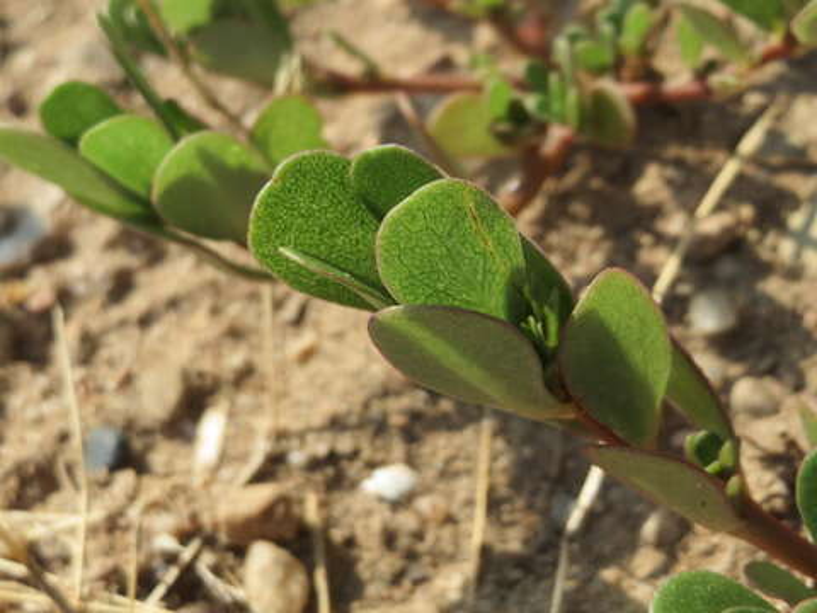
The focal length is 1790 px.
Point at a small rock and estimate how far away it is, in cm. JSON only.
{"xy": [390, 482], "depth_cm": 17.0}
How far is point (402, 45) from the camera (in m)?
0.219
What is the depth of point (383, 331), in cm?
12.8
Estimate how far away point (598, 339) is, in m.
0.133
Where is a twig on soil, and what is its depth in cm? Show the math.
Location: (75, 445)
Endpoints: (58, 305), (79, 601)
Span in the image = √((79 - 58)² + (601 - 305)²) = 297 px
True span ≈ 3.1 cm
Distance from the camera = focal length × true span / span in the image = 1790 × 3.1 / 297 = 18.7 cm
